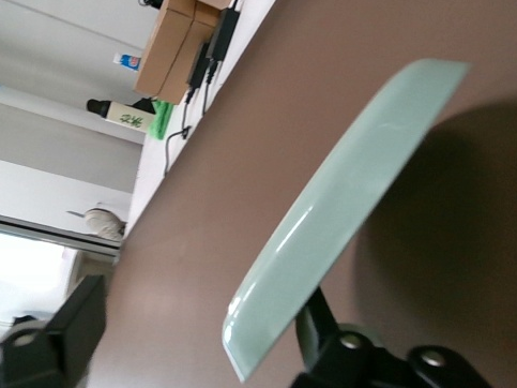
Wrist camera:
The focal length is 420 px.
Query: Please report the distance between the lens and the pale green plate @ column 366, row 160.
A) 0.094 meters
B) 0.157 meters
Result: B
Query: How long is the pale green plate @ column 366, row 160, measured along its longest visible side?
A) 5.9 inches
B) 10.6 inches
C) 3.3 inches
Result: A
